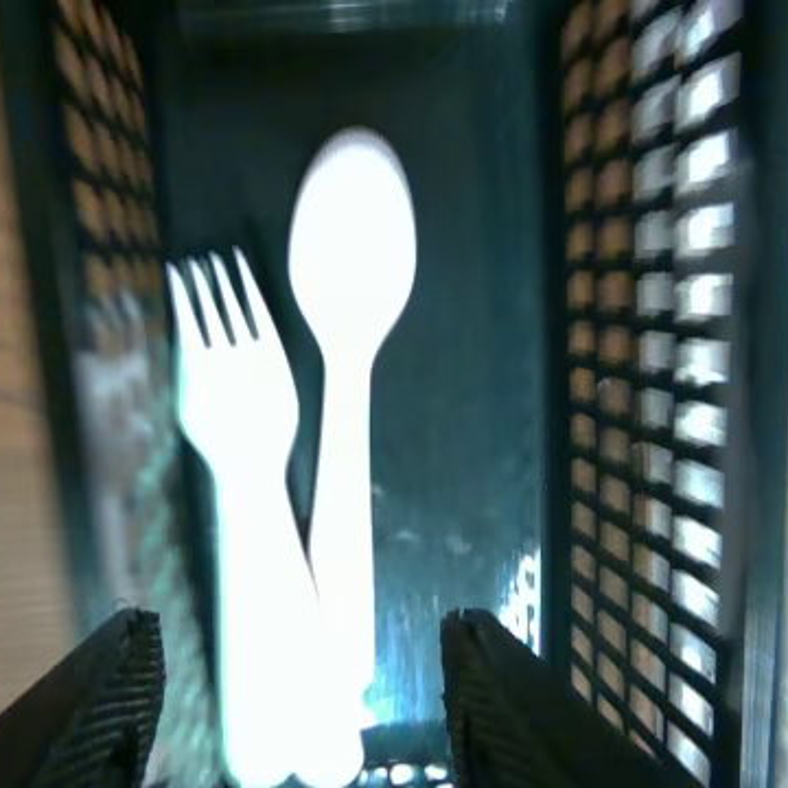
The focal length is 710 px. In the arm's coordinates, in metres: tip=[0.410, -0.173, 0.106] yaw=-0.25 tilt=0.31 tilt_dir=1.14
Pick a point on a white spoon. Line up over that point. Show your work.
White spoon: pixel (355, 219)
Where the gripper would land: (266, 456)
Error right in the image ≈ 0.024 m
Error up in the image ≈ 0.065 m
Image right, in the arm's axes = (cos(yaw), sin(yaw)) = (cos(-0.25), sin(-0.25)) = (0.969, -0.247)
Image up, in the arm's axes = (-sin(yaw), cos(yaw)) = (0.247, 0.969)
Move = error right · image right + error up · image up = 0.024 · (0.969, -0.247) + 0.065 · (0.247, 0.969) = (0.039, 0.057) m
New position = tip + move = (0.410, -0.173) + (0.039, 0.057) = (0.449, -0.116) m
Length of the move = √(0.039² + 0.057²) = 0.069 m
Already lined up (within 0.02 m)? 0.069 ≥ 0.02, so no
